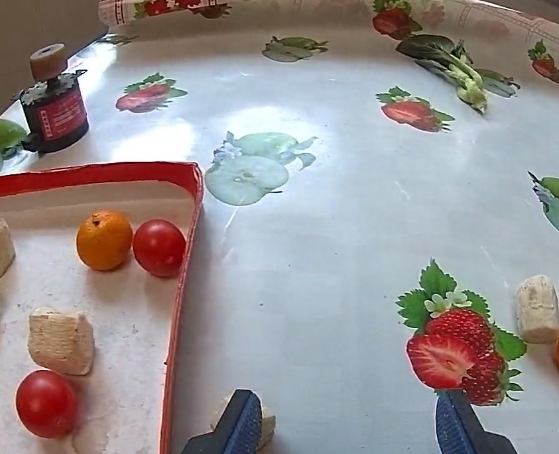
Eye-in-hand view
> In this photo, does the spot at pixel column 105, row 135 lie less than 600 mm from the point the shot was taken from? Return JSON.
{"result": true}
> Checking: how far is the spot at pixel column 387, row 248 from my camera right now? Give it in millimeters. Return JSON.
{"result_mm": 248}
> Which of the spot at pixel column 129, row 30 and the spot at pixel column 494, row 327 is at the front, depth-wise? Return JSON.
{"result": "spot at pixel column 494, row 327"}
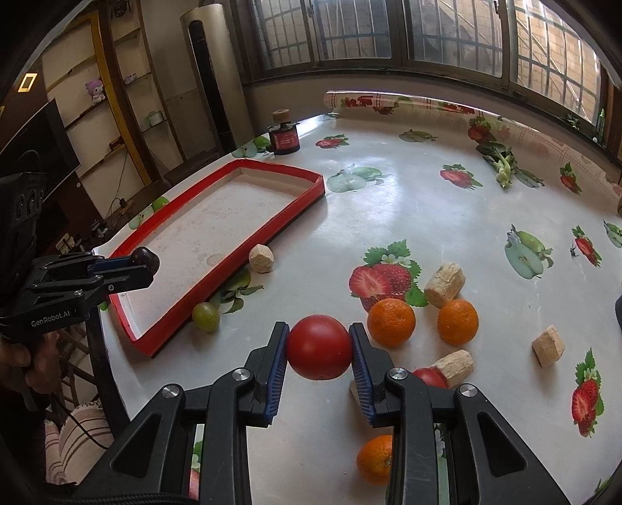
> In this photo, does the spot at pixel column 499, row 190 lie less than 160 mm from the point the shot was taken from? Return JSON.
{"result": false}
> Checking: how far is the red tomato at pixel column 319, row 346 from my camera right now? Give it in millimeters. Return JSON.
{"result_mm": 101}
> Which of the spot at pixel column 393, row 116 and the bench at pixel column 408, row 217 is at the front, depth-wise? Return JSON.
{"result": "bench at pixel column 408, row 217"}
